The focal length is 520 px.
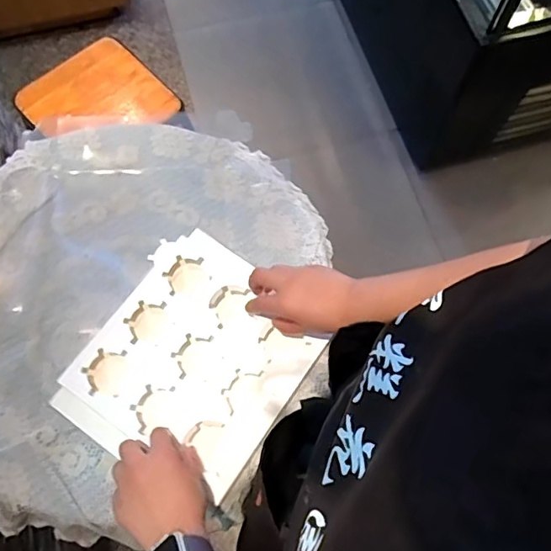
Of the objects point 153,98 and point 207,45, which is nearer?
point 153,98

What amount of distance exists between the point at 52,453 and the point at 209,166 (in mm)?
442

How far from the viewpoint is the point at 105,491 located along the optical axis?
60.1 cm

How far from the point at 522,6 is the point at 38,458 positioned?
1.206 m

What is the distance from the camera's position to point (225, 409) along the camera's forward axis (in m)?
0.620

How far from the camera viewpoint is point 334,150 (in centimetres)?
167.2

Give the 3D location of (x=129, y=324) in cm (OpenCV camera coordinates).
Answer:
(-18.6, 6.2, 65.4)

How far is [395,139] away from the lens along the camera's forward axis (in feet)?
5.573

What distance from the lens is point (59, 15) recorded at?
5.748 feet

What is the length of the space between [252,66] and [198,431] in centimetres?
137.6

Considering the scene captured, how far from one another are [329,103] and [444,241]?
58.0cm

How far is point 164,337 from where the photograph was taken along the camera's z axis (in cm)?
65.4

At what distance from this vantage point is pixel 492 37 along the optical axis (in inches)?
40.96

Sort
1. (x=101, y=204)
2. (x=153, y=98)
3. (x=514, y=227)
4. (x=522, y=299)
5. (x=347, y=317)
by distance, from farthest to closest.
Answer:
1. (x=514, y=227)
2. (x=153, y=98)
3. (x=101, y=204)
4. (x=347, y=317)
5. (x=522, y=299)

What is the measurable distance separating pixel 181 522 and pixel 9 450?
26.5 centimetres

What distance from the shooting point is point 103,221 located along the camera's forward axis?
73.2 centimetres

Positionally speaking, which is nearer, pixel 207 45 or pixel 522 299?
pixel 522 299

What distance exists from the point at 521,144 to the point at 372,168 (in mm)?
463

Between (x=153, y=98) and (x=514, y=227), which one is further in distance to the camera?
(x=514, y=227)

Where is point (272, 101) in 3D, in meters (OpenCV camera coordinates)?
(-0.011, -0.561, 1.675)

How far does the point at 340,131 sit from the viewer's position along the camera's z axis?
167.5 cm

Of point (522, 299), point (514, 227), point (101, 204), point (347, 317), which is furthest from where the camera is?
point (514, 227)

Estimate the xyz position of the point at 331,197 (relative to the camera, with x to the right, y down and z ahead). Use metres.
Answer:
(0.173, -0.244, 1.622)
